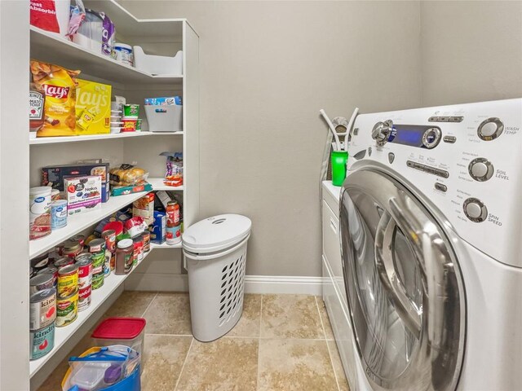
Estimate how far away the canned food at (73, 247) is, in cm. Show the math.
Edges: (61, 249), (82, 248)
Physical size: about 9.1 cm
Apparent size = sqrt((82 - 61)^2 + (249 - 248)^2) = 21 px
Focal length: about 270 px
Distance = focal length * physical size / apparent size = 270 * 9.1 / 21 = 117.0 cm
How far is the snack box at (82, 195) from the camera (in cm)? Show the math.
Edges: (83, 176), (82, 211)
Physical size: about 16.0 cm
Apparent size = sqrt((83 - 82)^2 + (211 - 176)^2) = 35 px
Distance = focal length * physical size / apparent size = 270 * 16.0 / 35 = 123.4 cm
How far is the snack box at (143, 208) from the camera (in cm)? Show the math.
Edges: (149, 192), (148, 225)
Physical size: about 20.0 cm
Apparent size = sqrt((149 - 148)^2 + (225 - 192)^2) = 33 px
Distance = focal length * physical size / apparent size = 270 * 20.0 / 33 = 163.6 cm
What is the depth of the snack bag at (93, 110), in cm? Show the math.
Edges: (93, 81), (91, 134)
Physical size: about 24.4 cm
Apparent size = sqrt((93 - 91)^2 + (134 - 81)^2) = 53 px
Distance = focal length * physical size / apparent size = 270 * 24.4 / 53 = 124.3 cm
